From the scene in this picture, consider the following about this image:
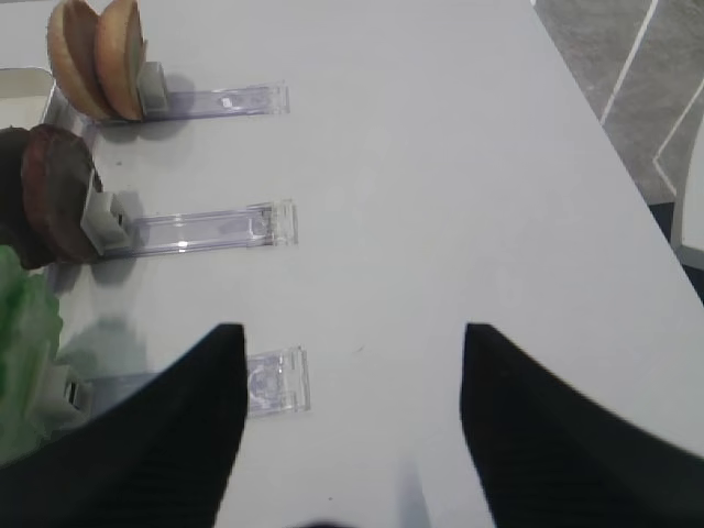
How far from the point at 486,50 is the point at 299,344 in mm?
355

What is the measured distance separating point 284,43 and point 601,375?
395 mm

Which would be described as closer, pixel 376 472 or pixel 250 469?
pixel 250 469

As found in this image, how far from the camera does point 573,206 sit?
0.405 meters

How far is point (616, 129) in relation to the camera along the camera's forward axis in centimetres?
161.0

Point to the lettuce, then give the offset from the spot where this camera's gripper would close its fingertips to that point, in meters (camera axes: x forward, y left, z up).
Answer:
[22, 352], offset (0.112, 0.143, -0.020)

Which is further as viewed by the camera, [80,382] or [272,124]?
[272,124]

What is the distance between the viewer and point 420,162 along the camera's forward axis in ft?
1.398

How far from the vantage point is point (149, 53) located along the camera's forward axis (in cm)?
49.8

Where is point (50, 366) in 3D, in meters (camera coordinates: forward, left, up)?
(0.257, 0.145, -0.057)

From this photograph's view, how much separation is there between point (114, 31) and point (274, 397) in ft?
0.874

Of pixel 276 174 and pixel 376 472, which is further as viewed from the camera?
pixel 276 174

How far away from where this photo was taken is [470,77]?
49.4 centimetres

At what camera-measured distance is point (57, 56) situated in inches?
14.02

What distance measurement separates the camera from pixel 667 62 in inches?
70.83

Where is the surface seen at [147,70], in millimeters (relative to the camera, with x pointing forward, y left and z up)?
(417, 160, 136)

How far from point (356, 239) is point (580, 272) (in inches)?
6.09

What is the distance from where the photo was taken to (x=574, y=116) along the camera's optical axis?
465 millimetres
